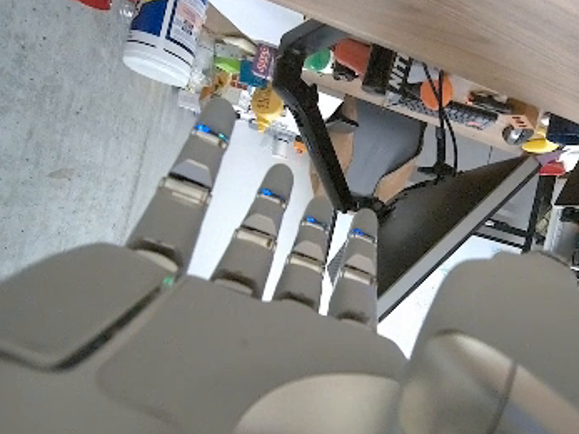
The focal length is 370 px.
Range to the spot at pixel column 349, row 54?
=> 79.9 centimetres
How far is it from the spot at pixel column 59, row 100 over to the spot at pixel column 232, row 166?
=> 136.0 centimetres
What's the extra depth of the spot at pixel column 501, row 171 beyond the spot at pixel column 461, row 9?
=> 22.1 centimetres
